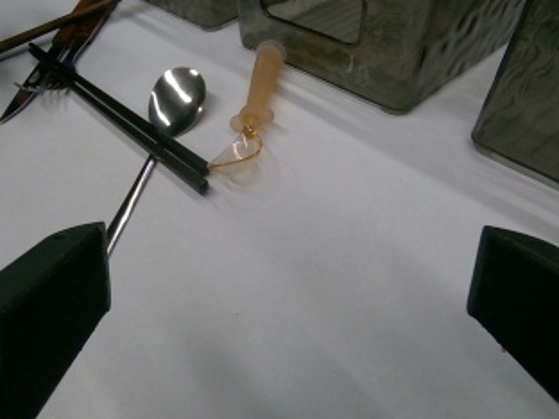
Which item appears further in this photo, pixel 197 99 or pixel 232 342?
pixel 197 99

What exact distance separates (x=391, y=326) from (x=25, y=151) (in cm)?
23.0

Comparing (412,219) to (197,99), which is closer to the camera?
(412,219)

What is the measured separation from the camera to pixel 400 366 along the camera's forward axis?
0.453ft

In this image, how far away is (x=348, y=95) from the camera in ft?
0.81

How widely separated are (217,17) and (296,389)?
295mm

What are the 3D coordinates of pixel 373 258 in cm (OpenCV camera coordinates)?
(3.9, 2.1, 16.8)

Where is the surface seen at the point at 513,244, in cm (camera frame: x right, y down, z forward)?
(4.6, 0.7, 8.1)

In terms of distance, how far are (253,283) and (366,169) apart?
8.6 centimetres

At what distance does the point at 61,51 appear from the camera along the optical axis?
1.007 feet

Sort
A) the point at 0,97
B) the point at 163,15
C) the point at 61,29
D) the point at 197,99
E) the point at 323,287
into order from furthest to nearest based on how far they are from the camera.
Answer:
1. the point at 163,15
2. the point at 61,29
3. the point at 0,97
4. the point at 197,99
5. the point at 323,287

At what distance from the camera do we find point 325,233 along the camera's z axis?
17.8 cm

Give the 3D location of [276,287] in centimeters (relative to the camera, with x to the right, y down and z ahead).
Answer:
(-0.1, 3.2, 16.0)

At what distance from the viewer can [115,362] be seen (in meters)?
0.14

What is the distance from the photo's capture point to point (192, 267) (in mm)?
168

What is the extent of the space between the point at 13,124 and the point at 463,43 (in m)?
0.29

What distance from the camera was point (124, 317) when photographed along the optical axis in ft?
0.50

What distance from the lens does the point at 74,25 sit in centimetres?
33.2

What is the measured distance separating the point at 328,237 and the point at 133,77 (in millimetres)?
200

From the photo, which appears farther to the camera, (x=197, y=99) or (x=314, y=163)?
(x=197, y=99)

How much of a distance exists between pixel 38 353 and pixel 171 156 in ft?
0.52

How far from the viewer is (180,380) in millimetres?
136

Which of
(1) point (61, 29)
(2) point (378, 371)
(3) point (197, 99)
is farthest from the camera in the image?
(1) point (61, 29)
